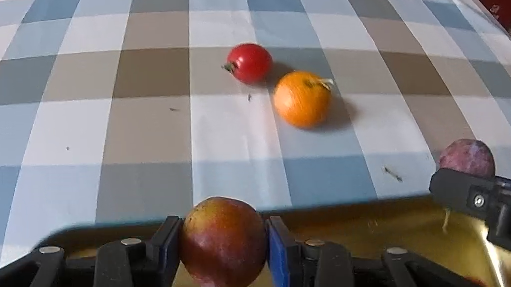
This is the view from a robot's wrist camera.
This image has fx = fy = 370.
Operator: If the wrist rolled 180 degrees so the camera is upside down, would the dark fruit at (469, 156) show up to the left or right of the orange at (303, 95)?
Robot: left
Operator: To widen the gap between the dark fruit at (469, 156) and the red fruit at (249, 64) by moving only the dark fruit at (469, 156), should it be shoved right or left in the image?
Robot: right
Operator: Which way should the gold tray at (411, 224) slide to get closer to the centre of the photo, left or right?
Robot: left
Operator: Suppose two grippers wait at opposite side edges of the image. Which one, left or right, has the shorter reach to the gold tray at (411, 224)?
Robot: right
